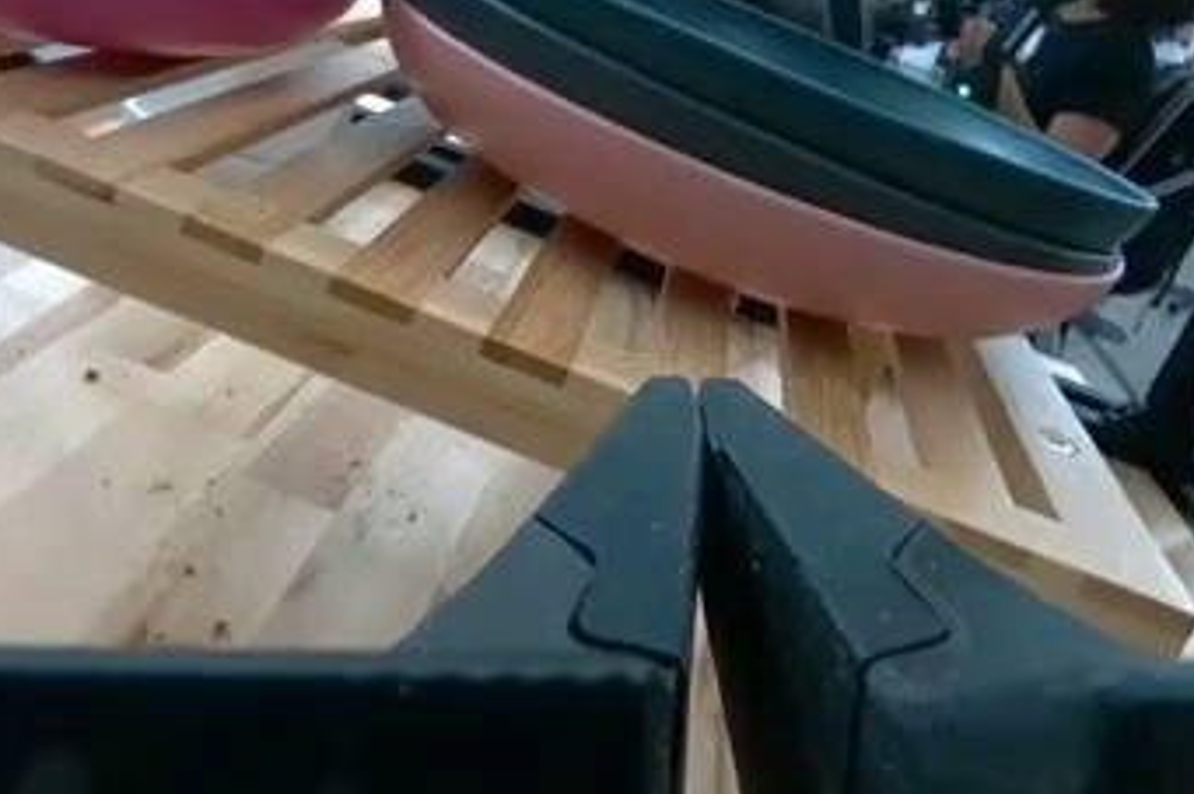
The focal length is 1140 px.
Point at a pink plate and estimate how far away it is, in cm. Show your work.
Position in the image: (716, 225)
Endpoints: (418, 83), (1040, 327)
Size in the image = sqrt((1040 - 418)**2 + (327 - 83)**2) = 668 px
Real size ~ 14.6 cm
Distance from the camera = focal length * real size / size in the image = 1140 * 14.6 / 668 = 24.9 cm
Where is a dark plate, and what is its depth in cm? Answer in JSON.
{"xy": [670, 29], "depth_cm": 21.6}
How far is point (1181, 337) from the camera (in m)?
0.846
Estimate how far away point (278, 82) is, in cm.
30.2
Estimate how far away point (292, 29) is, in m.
0.273
